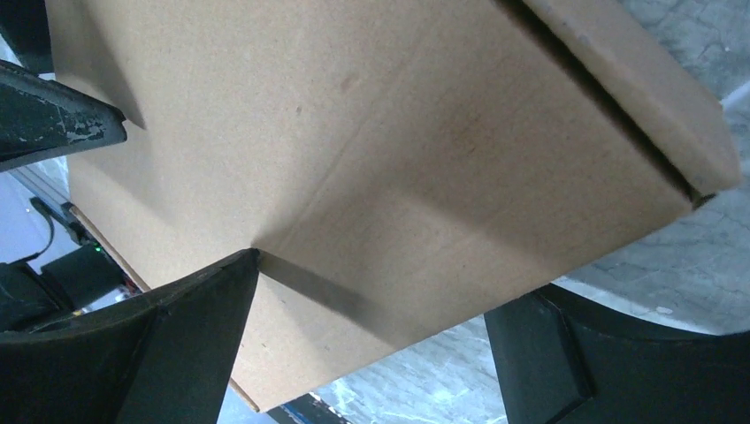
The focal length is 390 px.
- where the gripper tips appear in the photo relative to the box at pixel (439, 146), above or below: below
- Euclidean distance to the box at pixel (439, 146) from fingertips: 7.8 cm
